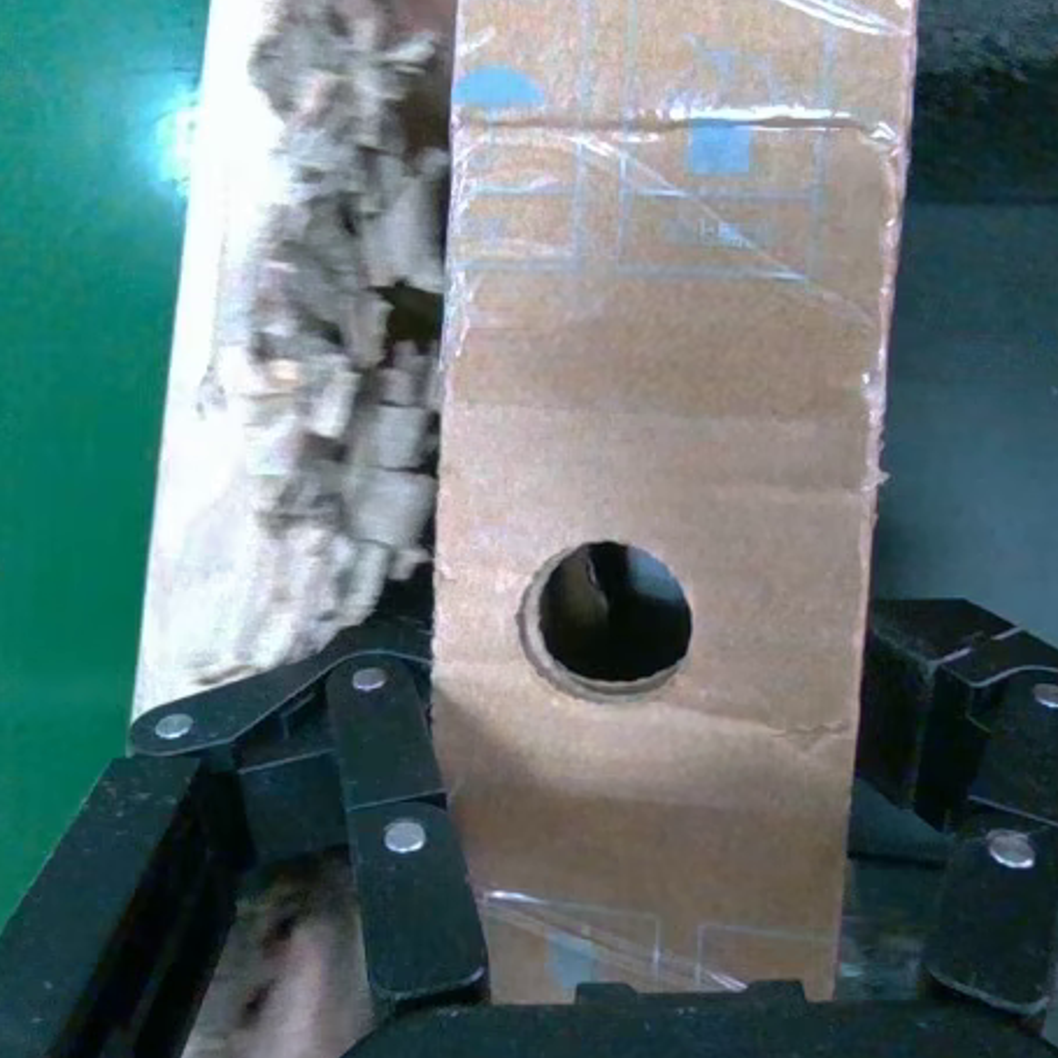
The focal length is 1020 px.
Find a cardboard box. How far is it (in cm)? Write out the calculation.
Location: (682, 91)
Endpoints: (443, 469), (875, 484)
Apparent size = sqrt((875 - 443)**2 + (484 - 469)**2) = 432 px
Actual size ~ 5.1 cm
Distance from the camera = focal length * actual size / apparent size = 1020 * 5.1 / 432 = 12.0 cm
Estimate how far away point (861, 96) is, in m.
0.11
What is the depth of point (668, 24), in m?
0.11
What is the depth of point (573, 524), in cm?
12.1
